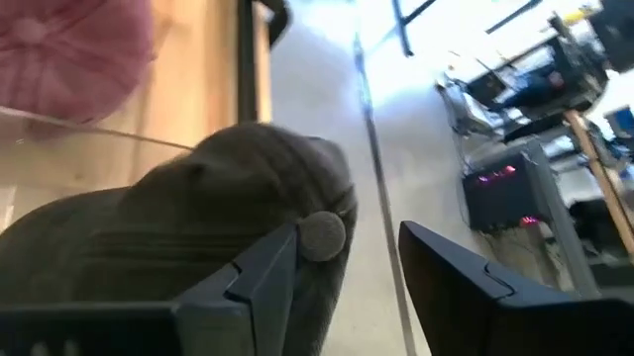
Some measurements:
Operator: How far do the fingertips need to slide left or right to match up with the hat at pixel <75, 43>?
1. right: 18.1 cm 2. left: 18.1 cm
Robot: 2
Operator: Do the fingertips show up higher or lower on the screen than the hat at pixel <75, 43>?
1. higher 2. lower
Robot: 2
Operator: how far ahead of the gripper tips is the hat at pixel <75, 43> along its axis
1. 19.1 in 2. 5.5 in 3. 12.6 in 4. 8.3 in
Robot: 2
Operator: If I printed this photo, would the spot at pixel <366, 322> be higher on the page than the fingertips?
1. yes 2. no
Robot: 2
